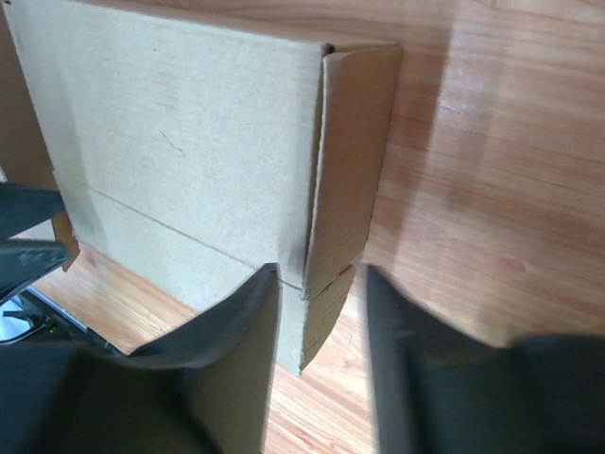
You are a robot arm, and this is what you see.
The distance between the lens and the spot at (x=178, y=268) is 202 mm.
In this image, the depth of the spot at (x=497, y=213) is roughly 152 mm.
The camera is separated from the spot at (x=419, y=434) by 63 mm.
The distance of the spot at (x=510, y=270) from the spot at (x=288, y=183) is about 96 mm.
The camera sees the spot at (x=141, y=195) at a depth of 193 mm.
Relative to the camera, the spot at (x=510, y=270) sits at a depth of 158 mm.
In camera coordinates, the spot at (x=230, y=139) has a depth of 141 mm.
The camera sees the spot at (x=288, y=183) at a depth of 134 mm.
